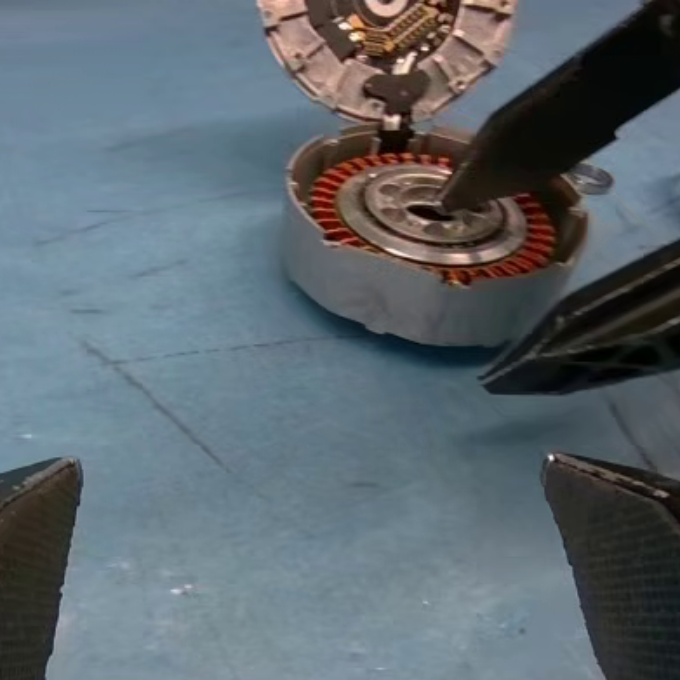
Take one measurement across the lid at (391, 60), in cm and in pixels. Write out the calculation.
Real span ≈ 7.7 cm
Endpoints: (279, 60), (500, 60)
Apparent span = 500 - 279 = 221 px
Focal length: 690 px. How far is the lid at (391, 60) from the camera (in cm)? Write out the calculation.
Depth = focal length · real span / apparent span = 690 · 7.7 / 221 = 24.0 cm
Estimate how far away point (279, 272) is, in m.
0.230
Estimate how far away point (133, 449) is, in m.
0.176
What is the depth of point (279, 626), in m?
0.145
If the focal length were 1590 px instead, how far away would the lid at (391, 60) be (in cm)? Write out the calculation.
Depth = focal length · real span / apparent span = 1590 · 7.7 / 221 = 55.4 cm
